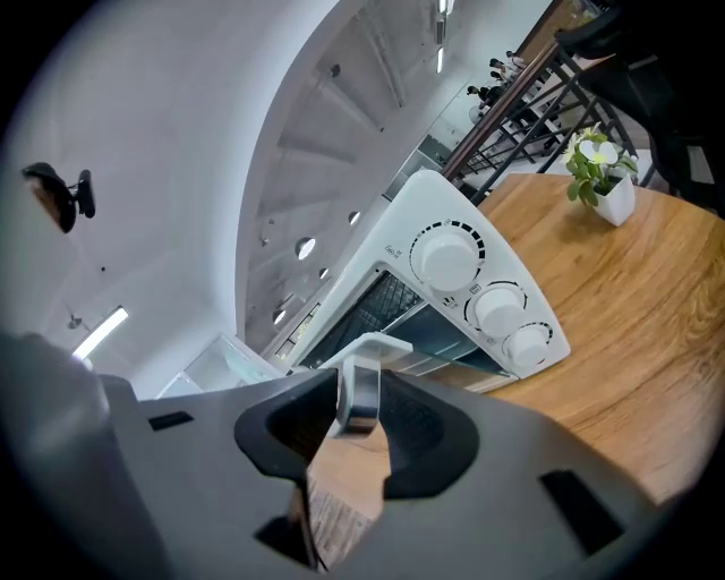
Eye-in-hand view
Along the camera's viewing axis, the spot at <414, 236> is 4.5 inches out.
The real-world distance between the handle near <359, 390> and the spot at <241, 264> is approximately 86.7 inches.
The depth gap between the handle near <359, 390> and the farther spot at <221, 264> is 64.8 inches.
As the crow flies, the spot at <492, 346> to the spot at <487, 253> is 4.2 inches.
